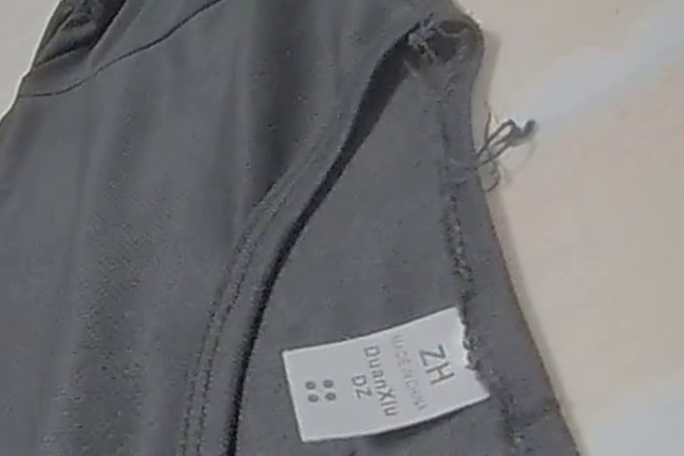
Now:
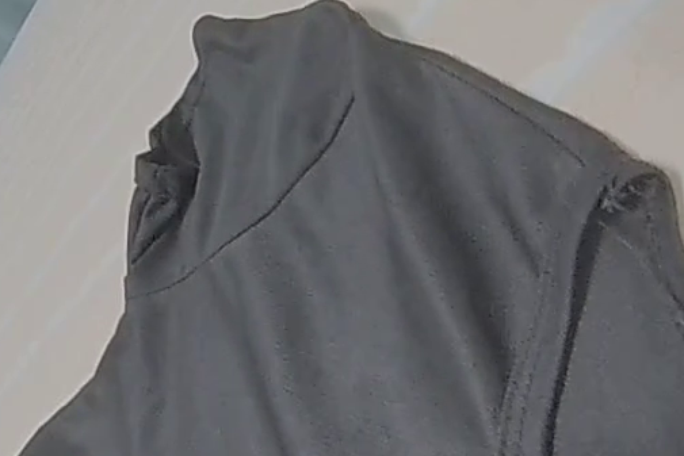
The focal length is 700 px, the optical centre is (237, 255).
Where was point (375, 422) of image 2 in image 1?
[154, 212]
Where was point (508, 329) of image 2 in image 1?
[293, 145]
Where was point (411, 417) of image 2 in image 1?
[183, 210]
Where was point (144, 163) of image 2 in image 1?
out of view
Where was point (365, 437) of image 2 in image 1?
[140, 225]
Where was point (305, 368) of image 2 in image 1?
[123, 165]
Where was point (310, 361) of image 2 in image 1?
[130, 159]
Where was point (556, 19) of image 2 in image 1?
out of view
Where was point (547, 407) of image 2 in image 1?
[296, 216]
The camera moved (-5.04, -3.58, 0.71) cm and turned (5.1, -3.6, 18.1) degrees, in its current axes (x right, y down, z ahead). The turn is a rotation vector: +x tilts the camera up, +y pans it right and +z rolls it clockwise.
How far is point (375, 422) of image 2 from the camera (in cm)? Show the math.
In image 1: (154, 212)
Lens distortion: small
Corrected for the turn = (154, 212) rotated by (-5.1, 3.6, -18.1) degrees = (198, 294)
Parallax in x = 198 - 375 = -177 px
Pixels from centre = 198 - 237 = -39 px
Depth = (focal length · move right - pixels from centre · move ahead) / parallax = (700 · (-5.04) - (-39) · 0.71) / (-177) = (-3528 - (-27.69)) / (-177) = -3500.31 / (-177) = 19.8 cm
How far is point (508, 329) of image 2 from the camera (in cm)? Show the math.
In image 1: (293, 145)
Lens distortion: too large to triangulate
Depth ≈ 17.0 cm
